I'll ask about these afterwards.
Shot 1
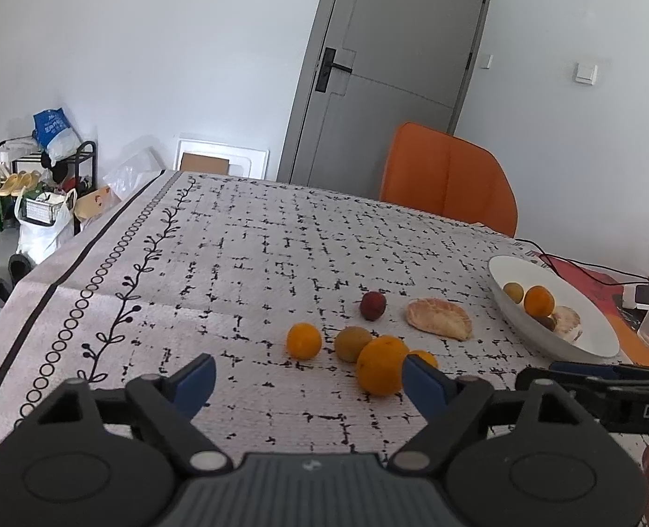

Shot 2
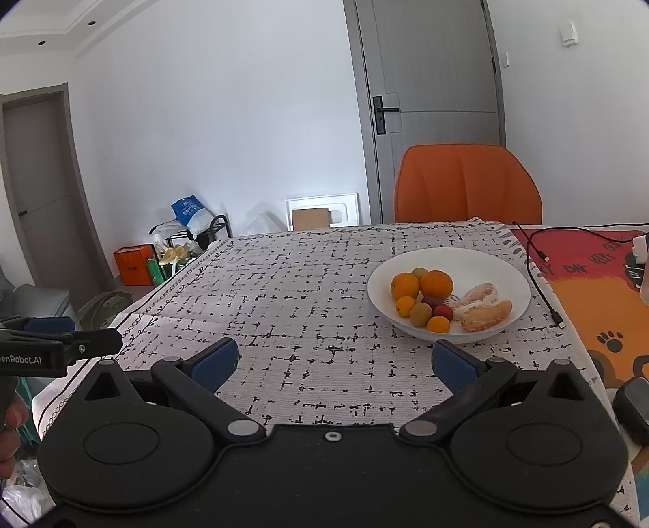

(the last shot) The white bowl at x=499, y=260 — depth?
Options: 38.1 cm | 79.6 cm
38.1 cm
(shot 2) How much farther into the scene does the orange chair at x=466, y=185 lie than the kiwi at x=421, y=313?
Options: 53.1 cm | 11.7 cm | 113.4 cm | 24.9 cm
53.1 cm
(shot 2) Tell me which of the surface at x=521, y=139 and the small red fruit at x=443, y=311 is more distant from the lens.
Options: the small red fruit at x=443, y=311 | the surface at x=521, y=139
the surface at x=521, y=139
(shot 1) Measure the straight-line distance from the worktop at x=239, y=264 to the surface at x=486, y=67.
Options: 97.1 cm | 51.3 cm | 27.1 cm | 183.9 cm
183.9 cm
